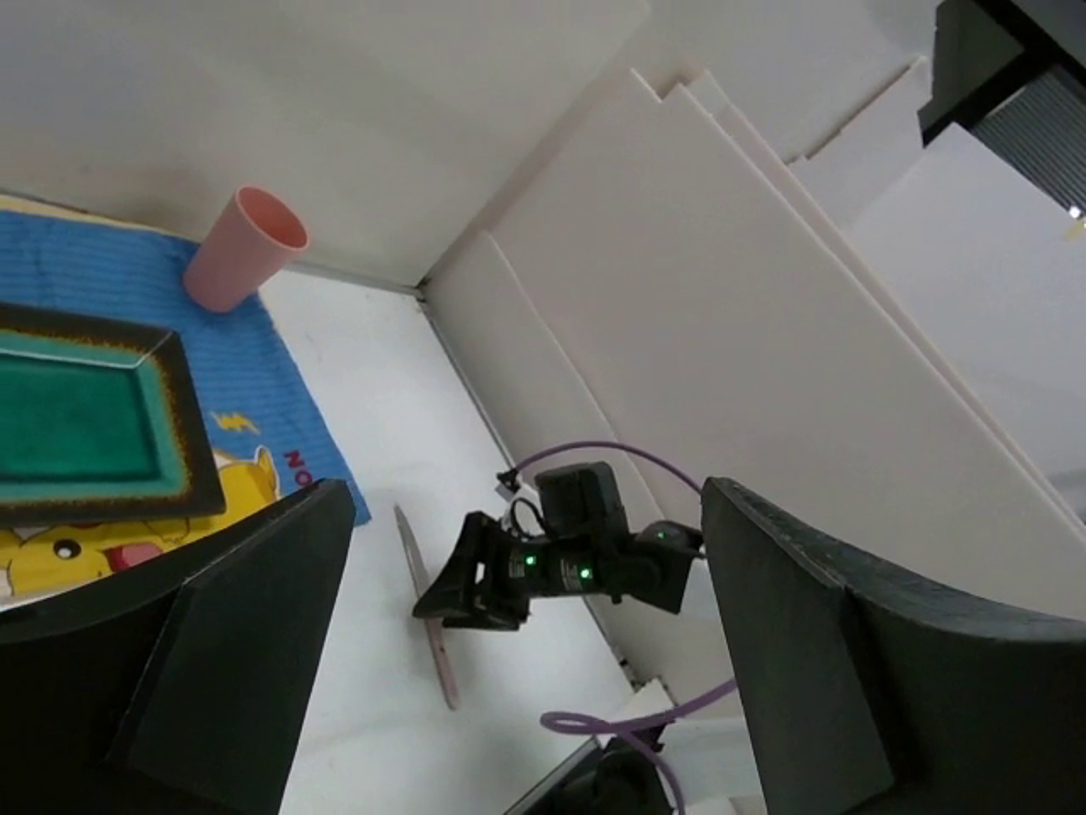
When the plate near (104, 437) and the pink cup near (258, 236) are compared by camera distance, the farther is the pink cup.
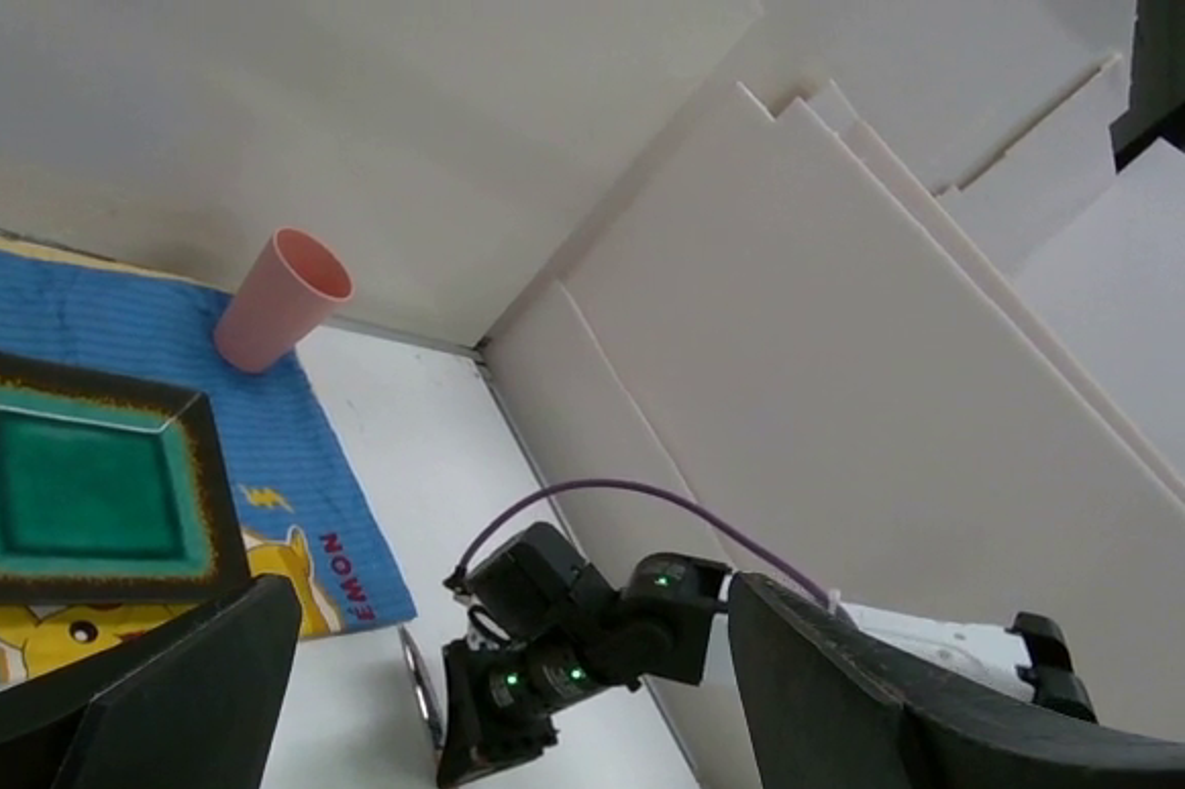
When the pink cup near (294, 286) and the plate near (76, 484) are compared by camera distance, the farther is the pink cup.
